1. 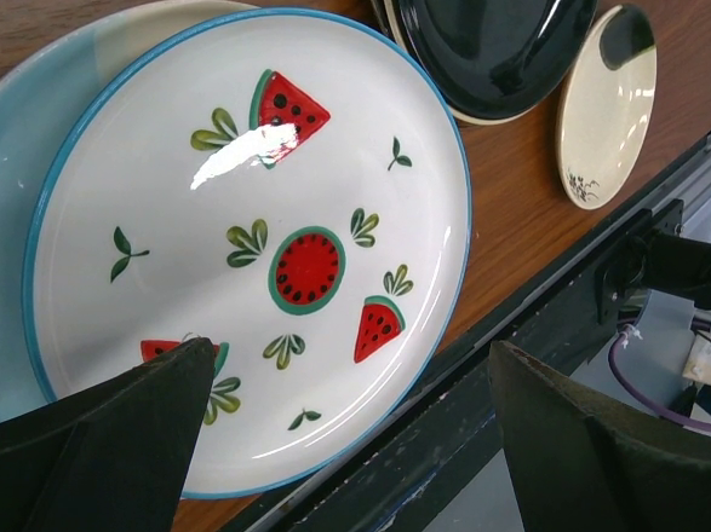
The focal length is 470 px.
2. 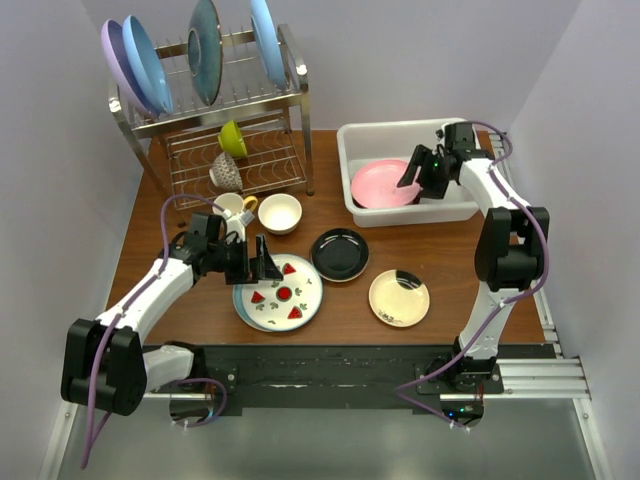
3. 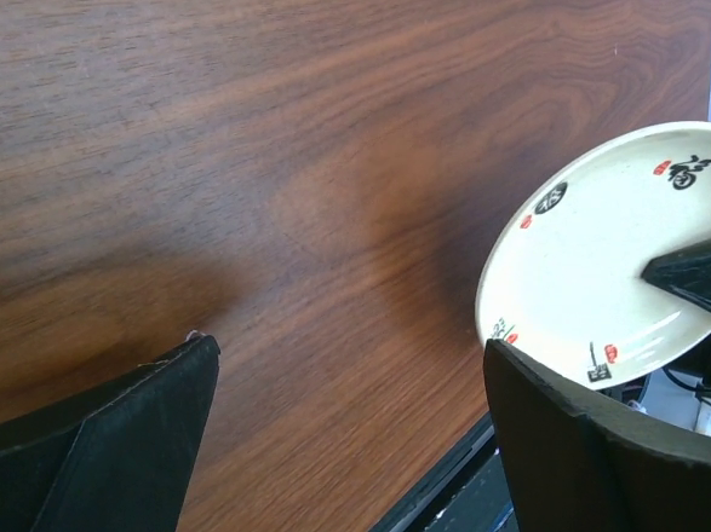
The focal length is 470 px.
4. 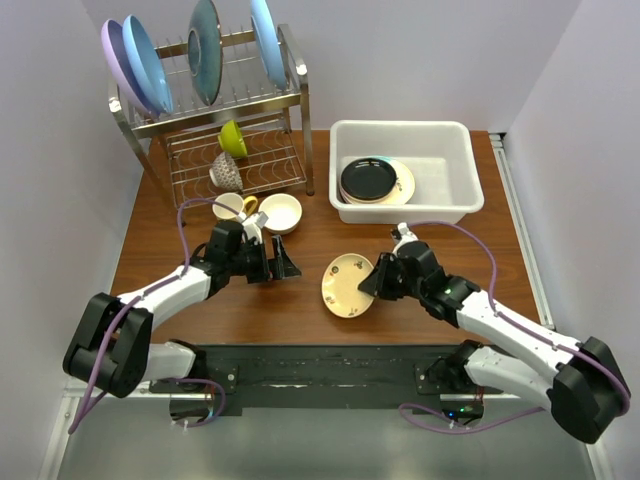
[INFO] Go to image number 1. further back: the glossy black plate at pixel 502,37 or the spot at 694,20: the spot at 694,20
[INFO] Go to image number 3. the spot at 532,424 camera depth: 104 millimeters
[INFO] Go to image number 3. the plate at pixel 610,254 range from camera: 232 millimeters
